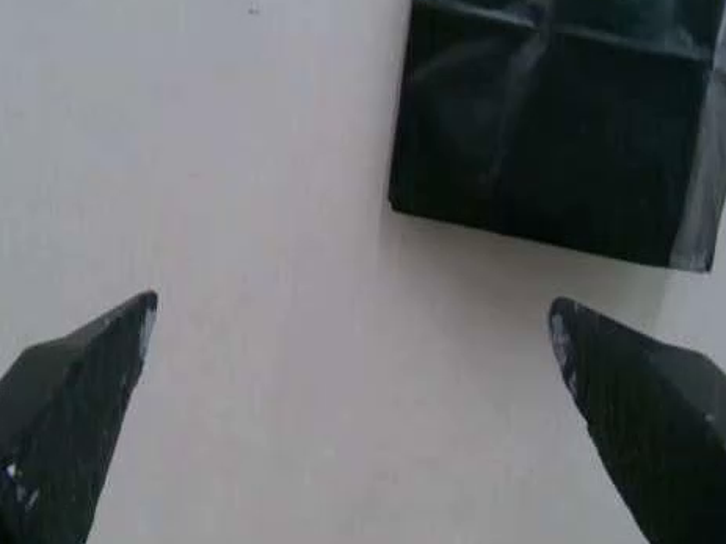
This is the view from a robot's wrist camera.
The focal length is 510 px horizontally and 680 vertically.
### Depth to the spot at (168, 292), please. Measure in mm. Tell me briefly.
About 444 mm from the camera.

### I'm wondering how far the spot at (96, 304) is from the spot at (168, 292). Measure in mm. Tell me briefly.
roughly 65 mm

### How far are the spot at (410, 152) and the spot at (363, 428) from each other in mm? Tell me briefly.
Approximately 209 mm.

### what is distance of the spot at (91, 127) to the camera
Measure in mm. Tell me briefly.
Around 405 mm.

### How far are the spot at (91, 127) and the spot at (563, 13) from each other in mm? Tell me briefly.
I'd say 375 mm.

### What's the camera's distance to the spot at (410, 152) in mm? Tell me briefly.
About 435 mm.

